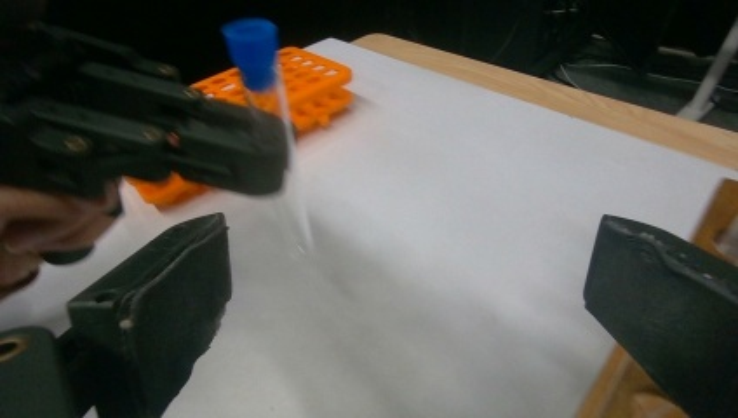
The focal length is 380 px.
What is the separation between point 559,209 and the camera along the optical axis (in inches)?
11.57

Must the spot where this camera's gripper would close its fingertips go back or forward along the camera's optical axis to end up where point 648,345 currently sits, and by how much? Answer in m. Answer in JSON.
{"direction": "back", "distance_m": 0.042}

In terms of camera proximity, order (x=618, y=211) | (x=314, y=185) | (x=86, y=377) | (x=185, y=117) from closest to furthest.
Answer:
(x=86, y=377) < (x=185, y=117) < (x=618, y=211) < (x=314, y=185)

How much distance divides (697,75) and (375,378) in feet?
6.723

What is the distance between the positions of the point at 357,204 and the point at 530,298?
0.496 feet

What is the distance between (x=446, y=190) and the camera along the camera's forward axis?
32.4cm

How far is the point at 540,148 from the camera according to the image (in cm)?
35.2

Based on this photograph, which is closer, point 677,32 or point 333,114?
point 333,114

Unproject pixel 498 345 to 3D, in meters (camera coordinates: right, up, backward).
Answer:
(0.077, -0.081, -0.222)

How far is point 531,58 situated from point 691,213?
146.5 cm

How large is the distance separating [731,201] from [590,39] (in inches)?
82.71

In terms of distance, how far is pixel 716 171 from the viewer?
30.7cm

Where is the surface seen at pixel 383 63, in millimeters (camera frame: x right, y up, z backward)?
(21, 199, -521)

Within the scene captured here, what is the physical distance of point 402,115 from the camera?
0.417m

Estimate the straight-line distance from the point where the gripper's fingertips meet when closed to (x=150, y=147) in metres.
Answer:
0.091

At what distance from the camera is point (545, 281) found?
25.0cm

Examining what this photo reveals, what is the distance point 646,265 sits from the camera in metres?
0.070

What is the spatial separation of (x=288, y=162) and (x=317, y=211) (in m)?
0.176

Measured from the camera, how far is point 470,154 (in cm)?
35.6

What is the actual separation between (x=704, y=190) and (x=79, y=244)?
418 millimetres

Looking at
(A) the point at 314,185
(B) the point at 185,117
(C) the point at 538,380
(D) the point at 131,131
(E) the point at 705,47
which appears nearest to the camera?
(D) the point at 131,131

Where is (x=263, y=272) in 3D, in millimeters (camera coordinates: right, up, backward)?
(-77, -47, -279)

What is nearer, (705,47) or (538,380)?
(538,380)

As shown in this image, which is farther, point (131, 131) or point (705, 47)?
point (705, 47)

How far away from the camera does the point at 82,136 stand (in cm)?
12.5

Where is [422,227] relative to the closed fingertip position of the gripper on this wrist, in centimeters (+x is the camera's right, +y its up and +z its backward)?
(3.3, -0.8, -18.3)

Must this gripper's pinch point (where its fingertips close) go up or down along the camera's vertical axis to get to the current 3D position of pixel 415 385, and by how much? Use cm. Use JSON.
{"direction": "down", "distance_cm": 9.3}
